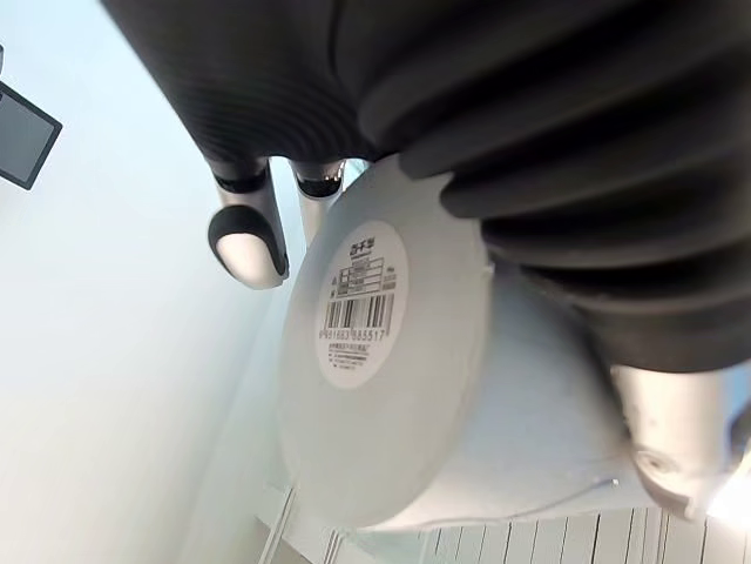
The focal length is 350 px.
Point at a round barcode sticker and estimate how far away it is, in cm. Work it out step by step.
Pixel: (366, 284)
Edges: (345, 388), (379, 221)
Size in pixels = sqrt((379 - 345)^2 + (388 - 221)^2) = 170 px
True size ≈ 4.3 cm
Distance = focal length * true size / size in pixels = 350 * 4.3 / 170 = 8.9 cm
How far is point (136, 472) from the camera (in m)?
1.047
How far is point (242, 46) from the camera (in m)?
0.063
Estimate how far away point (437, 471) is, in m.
0.064
